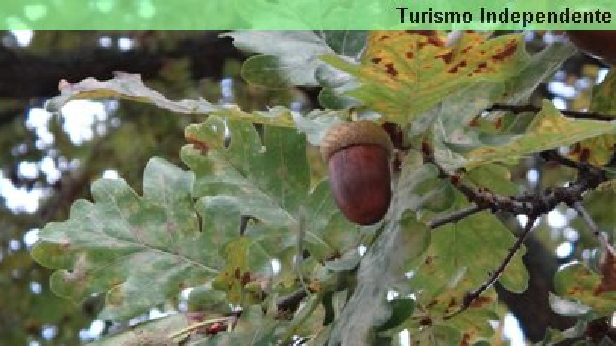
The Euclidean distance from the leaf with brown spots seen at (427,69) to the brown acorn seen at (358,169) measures 3 cm.
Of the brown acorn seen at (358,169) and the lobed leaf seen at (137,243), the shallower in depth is the brown acorn.
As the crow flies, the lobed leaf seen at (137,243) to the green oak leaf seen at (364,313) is 14 cm.
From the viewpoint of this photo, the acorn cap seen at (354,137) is 55 cm away.
